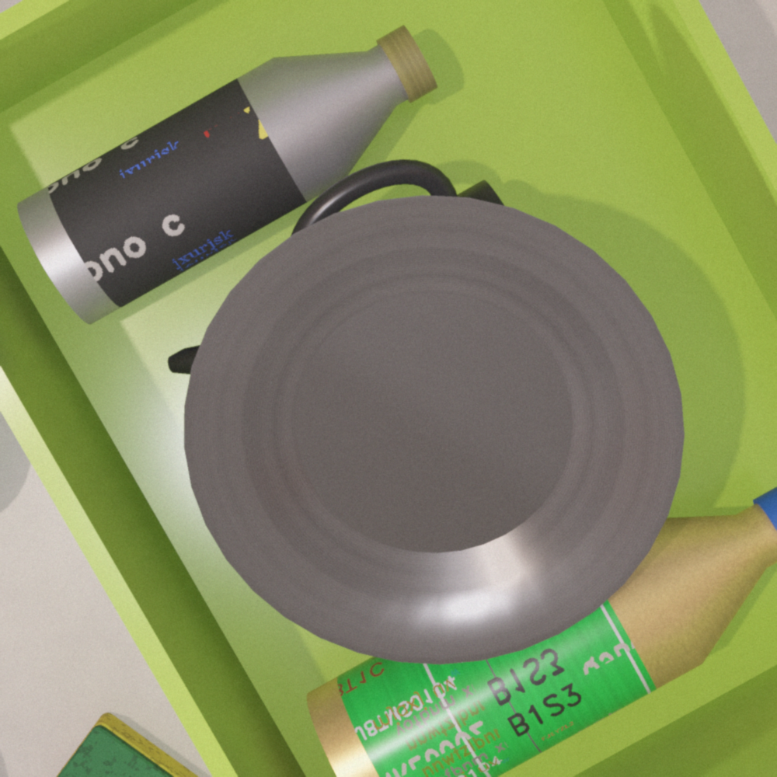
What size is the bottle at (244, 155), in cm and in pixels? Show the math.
True span ≈ 17.7 cm
Edges: (45, 268), (422, 55)
Span in pixels = √((422 - 45)² + (268 - 55)²) = 433 px
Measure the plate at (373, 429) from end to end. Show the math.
True span ≈ 19.2 cm
Edges: (184, 429), (684, 429)
Span in pixels = 684 - 184 = 500 px
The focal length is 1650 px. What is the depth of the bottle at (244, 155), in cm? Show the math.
Depth = focal length × true span / span in pixels = 1650 × 17.7 / 433 = 67.4 cm
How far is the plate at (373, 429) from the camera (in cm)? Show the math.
Depth = focal length × true span / span in pixels = 1650 × 19.2 / 500 = 63.4 cm
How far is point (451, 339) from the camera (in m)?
0.639
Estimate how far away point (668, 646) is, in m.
0.674
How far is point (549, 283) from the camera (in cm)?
62.1
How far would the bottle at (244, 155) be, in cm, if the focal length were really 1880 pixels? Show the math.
Depth = focal length × true span / span in pixels = 1880 × 17.7 / 433 = 76.8 cm
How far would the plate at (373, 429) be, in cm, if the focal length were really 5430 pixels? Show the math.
Depth = focal length × true span / span in pixels = 5430 × 19.2 / 500 = 208.5 cm
